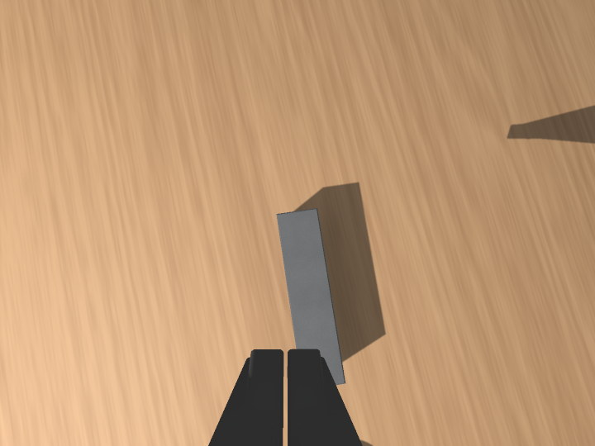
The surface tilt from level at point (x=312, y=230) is 0 deg.
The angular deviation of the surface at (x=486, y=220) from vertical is 90 deg.
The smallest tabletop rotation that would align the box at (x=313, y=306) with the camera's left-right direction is 81 deg.
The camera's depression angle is 82 deg.
